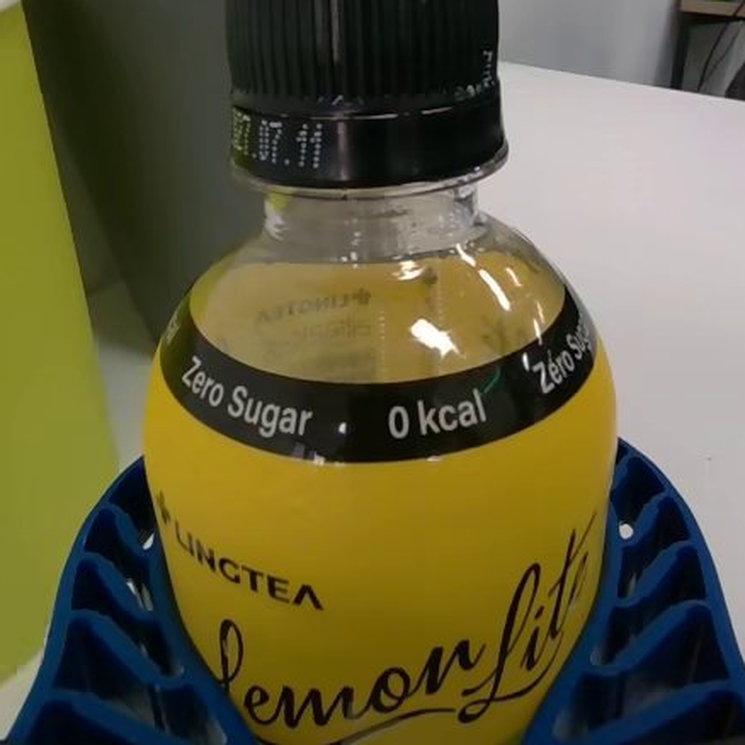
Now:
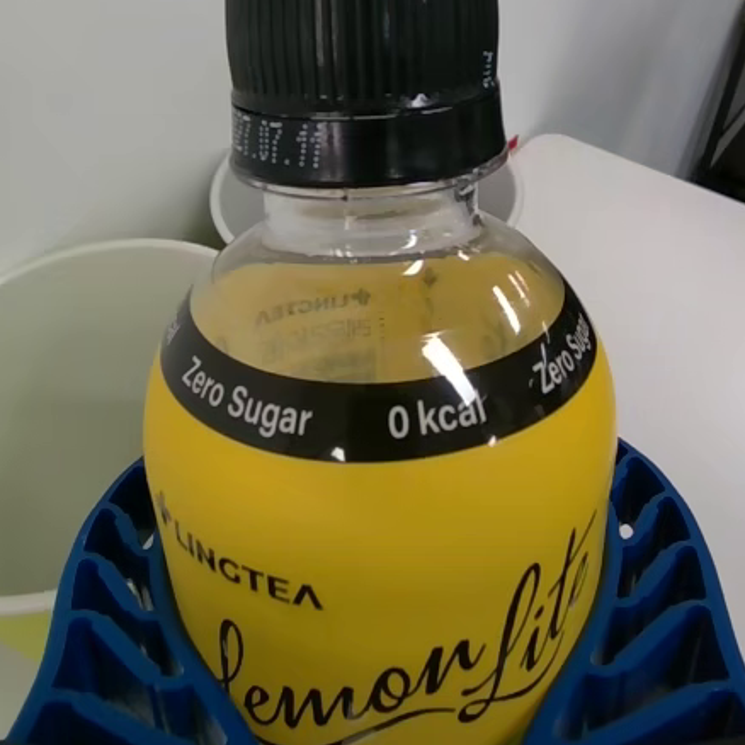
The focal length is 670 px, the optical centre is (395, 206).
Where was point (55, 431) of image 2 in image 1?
out of view
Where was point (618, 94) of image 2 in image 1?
[558, 46]
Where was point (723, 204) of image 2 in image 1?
[690, 101]
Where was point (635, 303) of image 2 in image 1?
[603, 187]
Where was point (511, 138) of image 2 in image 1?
hidden
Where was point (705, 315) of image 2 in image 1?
[690, 191]
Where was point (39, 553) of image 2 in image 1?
out of view
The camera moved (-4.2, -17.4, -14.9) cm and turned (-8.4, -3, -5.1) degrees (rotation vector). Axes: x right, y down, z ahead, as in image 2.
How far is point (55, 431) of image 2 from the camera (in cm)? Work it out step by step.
Same point in image 1: out of view, so can't triangulate
Estimated depth ≈ 42.1 cm
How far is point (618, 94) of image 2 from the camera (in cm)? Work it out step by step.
Same point in image 1: (558, 46)
Lens distortion: small
With the camera's turn undone = (558, 46) rotated by (8.4, 3, 5.1) degrees = (623, -48)
Disparity in y = -48 - 94 = -142 px
Pixels from centre = -48 - 206 = -254 px
Depth = (focal length × move down - pixels from centre × move ahead) / disparity = (670 × (-17.4) - (-254) × (-14.9)) / (-142) = (-11658 - 3784.6) / (-142) = -15442.6 / (-142) = 108.8 cm
